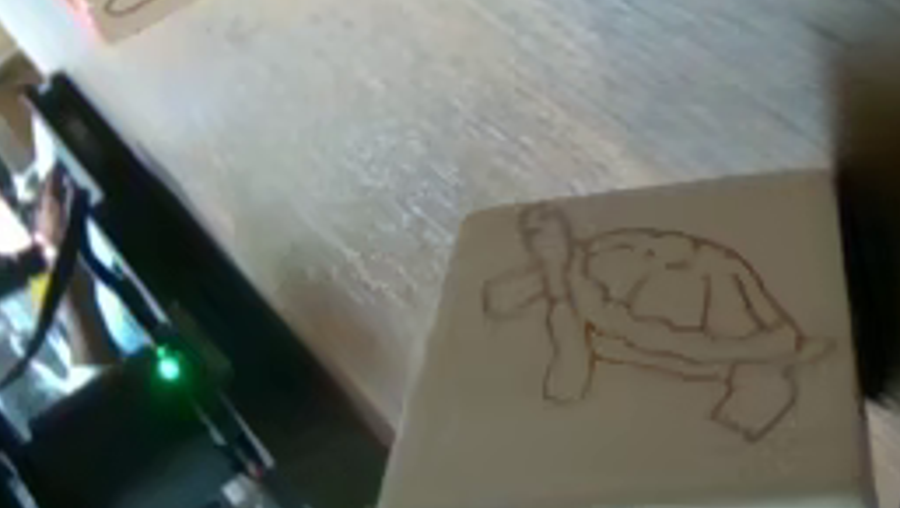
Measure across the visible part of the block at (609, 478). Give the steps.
Physical size ≈ 3.1 cm
Opposite edges: (378, 507), (868, 446)
Size in pixels = √((868 − 378)² + (507 − 446)²) = 494 px
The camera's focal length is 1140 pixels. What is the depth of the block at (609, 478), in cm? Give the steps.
Distance from the camera = focal length × physical size ÷ size in pixels = 1140 × 3.1 ÷ 494 = 7.2 cm
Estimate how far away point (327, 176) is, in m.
0.222
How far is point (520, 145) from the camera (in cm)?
13.5
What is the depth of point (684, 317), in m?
0.079
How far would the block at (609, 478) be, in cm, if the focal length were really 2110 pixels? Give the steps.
Distance from the camera = focal length × physical size ÷ size in pixels = 2110 × 3.1 ÷ 494 = 13.2 cm
